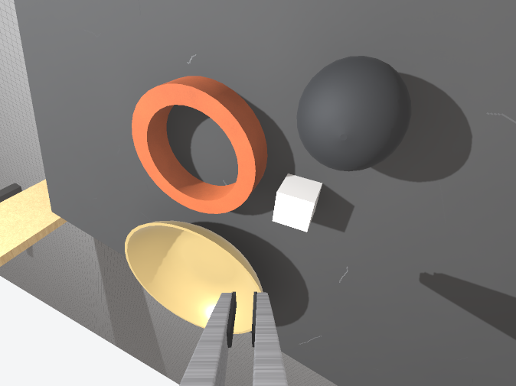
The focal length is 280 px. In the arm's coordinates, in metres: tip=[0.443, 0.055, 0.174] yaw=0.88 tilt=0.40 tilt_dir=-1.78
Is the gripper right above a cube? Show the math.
Cube: at (296, 202)
Where the gripper would land: (291, 204)
Gap right in the image ≈ 0.003 m
Gap up in the image ≈ 0.004 m
Image right, in the arm's axes = (cos(yaw), sin(yaw)) = (cos(0.88), sin(0.88)) = (0.637, 0.771)
Image up, in the arm's axes = (-sin(yaw), cos(yaw)) = (-0.771, 0.637)
Move = gap right × image right + gap up × image up = 0.003 × (0.637, 0.771) + 0.004 × (-0.771, 0.637) = (-0.001, 0.005) m
Goal = tip + move = (0.443, 0.055) + (-0.001, 0.005) = (0.442, 0.060) m
Length of the move = √((-0.001)² + 0.005²) = 0.005 m
Lined up (within 0.02 m)? 0.005 < 0.02, so yes
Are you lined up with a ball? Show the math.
Ball: at (354, 113)
Where the gripper would land: (291, 204)
Gap right in the image ≈ 0.031 m
Gap up in the image ≈ 0.077 m
Image right, in the arm's axes = (cos(yaw), sin(yaw)) = (cos(0.88), sin(0.88)) = (0.637, 0.771)
Image up, in the arm's axes = (-sin(yaw), cos(yaw)) = (-0.771, 0.637)
Move = gap right × image right + gap up × image up = 0.031 × (0.637, 0.771) + 0.077 × (-0.771, 0.637) = (-0.040, 0.073) m
Goal = tip + move = (0.443, 0.055) + (-0.040, 0.073) = (0.403, 0.128) m
Length of the move = √((-0.040)² + 0.073²) = 0.083 m
Lined up (within 0.02 m)? 0.083 ≥ 0.02, so no
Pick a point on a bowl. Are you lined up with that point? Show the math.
Bowl: at (191, 270)
Where the gripper would land: (291, 204)
Gap right in the image ≈ -0.121 m
Gap up in the image ≈ -0.144 m
Image right, in the arm's axes = (cos(yaw), sin(yaw)) = (cos(0.88), sin(0.88)) = (0.637, 0.771)
Image up, in the arm's axes = (-sin(yaw), cos(yaw)) = (-0.771, 0.637)
Move = gap right × image right + gap up × image up = -0.121 × (0.637, 0.771) + (-0.144) × (-0.771, 0.637) = (0.034, -0.185) m
Goal = tip + move = (0.443, 0.055) + (0.034, -0.185) = (0.477, -0.130) m
Length of the move = √(0.034² + (-0.185)²) = 0.188 m
Lined up (within 0.02 m)? 0.188 ≥ 0.02, so no
